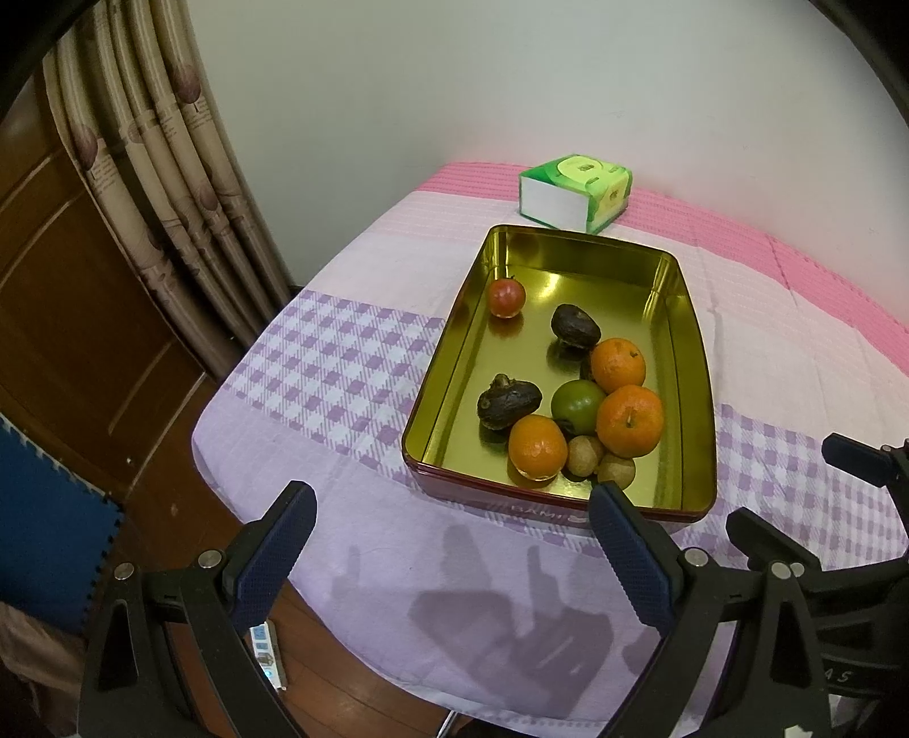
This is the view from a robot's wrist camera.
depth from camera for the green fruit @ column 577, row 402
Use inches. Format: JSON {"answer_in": 7.9}
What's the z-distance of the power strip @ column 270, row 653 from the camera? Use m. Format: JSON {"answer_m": 0.522}
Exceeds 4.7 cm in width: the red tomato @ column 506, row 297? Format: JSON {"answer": false}
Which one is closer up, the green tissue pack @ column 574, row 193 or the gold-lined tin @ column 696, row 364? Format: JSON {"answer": "gold-lined tin"}
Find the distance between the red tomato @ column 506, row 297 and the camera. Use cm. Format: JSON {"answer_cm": 26.9}
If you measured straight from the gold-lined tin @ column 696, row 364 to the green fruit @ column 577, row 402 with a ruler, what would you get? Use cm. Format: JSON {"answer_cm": 9.5}
